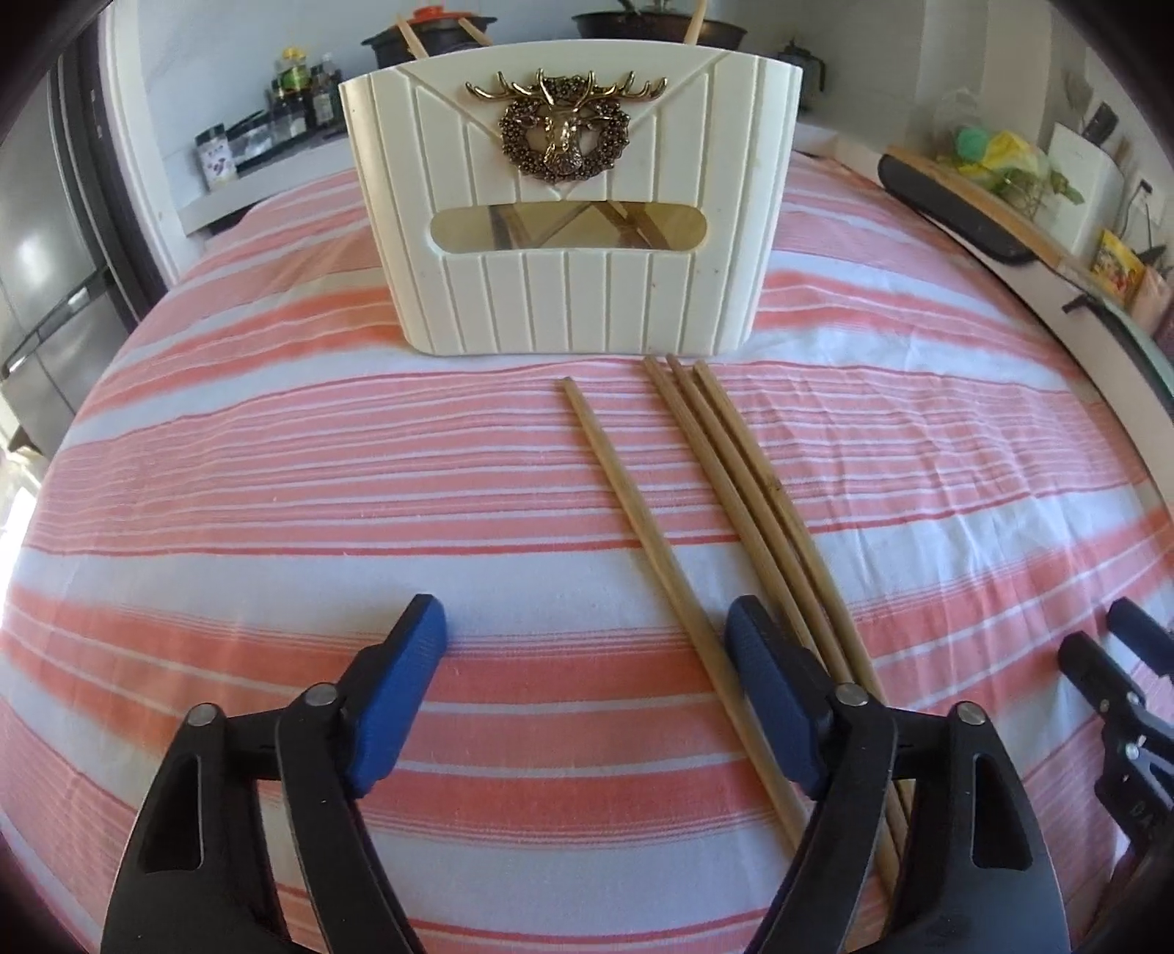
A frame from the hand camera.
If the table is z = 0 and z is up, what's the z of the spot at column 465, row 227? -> It's 0.056 meters up.
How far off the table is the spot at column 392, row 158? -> It's 0.087 meters up.
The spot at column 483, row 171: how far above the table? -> Its height is 0.077 meters.
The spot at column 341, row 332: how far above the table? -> Its height is 0.000 meters.
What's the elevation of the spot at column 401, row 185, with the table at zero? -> It's 0.076 meters up.
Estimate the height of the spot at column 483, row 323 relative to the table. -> Its height is 0.015 meters.
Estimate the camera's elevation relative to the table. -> It's 0.116 meters up.
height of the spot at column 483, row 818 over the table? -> Its height is 0.000 meters.
